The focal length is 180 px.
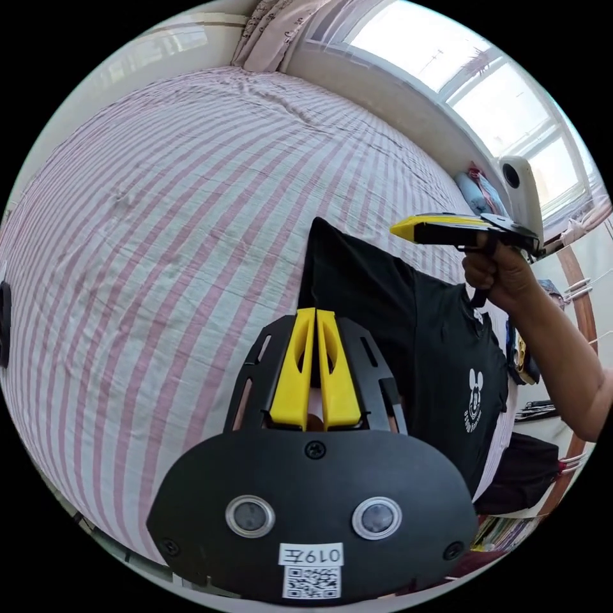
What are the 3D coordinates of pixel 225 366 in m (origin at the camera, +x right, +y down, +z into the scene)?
(-0.071, 0.048, 0.139)

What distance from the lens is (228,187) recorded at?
18.0cm

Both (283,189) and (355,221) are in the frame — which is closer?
(283,189)

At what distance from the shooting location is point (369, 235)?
25.6cm

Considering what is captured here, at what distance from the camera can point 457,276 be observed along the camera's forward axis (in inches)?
13.65

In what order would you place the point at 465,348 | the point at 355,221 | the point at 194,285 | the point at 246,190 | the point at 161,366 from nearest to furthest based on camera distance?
the point at 161,366, the point at 194,285, the point at 246,190, the point at 355,221, the point at 465,348

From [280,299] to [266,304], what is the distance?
0.015 m

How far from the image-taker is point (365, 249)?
0.237 metres

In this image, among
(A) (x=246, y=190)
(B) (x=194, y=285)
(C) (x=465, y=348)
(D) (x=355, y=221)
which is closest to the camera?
(B) (x=194, y=285)

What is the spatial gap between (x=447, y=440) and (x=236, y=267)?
423mm

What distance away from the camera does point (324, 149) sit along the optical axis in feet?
0.931

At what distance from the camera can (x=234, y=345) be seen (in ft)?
0.482

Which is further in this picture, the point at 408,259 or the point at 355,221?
the point at 408,259

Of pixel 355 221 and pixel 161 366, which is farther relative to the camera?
pixel 355 221

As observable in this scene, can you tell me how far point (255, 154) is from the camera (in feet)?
0.693

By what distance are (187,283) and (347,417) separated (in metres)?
0.164

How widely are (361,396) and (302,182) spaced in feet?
0.920

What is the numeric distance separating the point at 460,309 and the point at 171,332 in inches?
18.77

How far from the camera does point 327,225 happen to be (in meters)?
0.215

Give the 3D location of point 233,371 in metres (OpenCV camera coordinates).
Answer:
(-0.065, 0.053, 0.140)

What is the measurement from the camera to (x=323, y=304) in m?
0.191

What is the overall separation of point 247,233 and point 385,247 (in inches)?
8.26

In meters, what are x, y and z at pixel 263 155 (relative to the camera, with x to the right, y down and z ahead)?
(-0.072, -0.244, 0.216)
